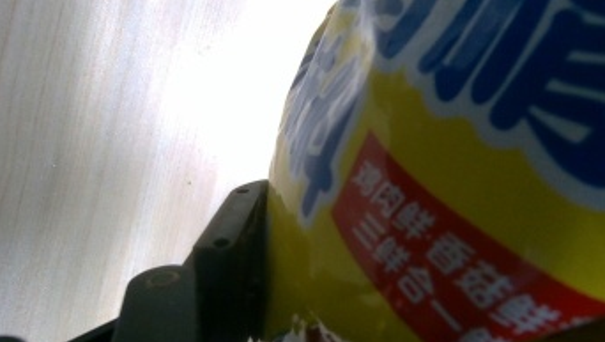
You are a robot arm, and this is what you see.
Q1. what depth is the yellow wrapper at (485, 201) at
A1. Approx. 48 millimeters

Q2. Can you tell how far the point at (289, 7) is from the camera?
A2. Approx. 246 millimeters

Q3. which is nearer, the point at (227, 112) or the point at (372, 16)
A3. The point at (372, 16)

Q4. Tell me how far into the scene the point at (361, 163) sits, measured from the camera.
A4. Approx. 61 millimeters

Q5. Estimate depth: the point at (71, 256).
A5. Approx. 162 millimeters

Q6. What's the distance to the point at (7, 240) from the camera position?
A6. Approx. 138 millimeters

